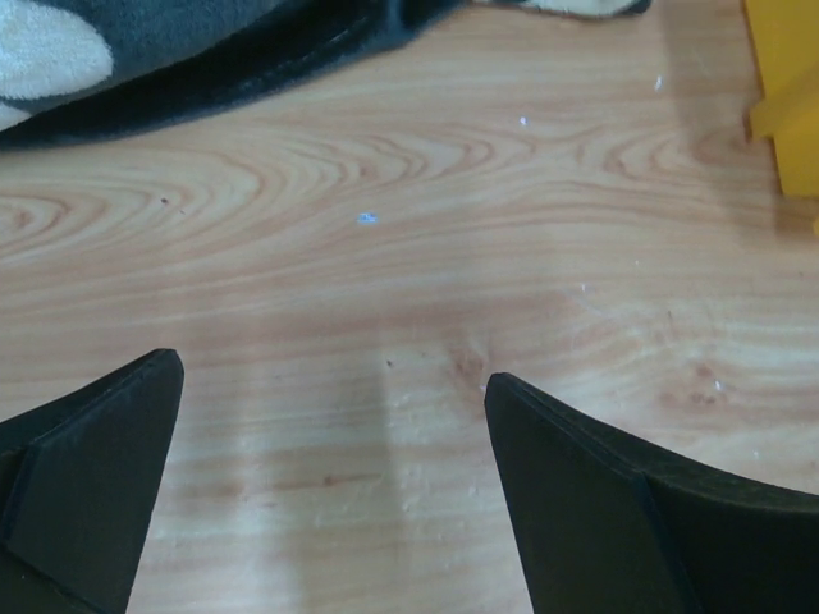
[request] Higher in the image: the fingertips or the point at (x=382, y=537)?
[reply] the fingertips
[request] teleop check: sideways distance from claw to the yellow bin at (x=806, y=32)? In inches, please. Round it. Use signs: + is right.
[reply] 7
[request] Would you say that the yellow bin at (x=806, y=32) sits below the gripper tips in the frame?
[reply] no
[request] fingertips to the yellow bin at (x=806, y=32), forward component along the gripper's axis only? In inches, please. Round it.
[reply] 5
